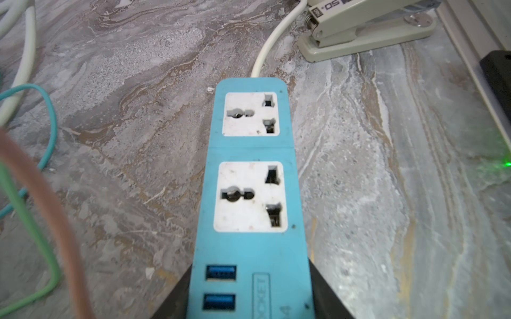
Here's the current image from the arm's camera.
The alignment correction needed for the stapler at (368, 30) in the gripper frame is 12 centimetres right and 12 centimetres up.
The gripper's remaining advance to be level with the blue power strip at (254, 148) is 3 centimetres.
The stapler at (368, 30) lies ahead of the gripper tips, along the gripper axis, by 15 centimetres.
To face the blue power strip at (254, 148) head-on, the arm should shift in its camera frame up.
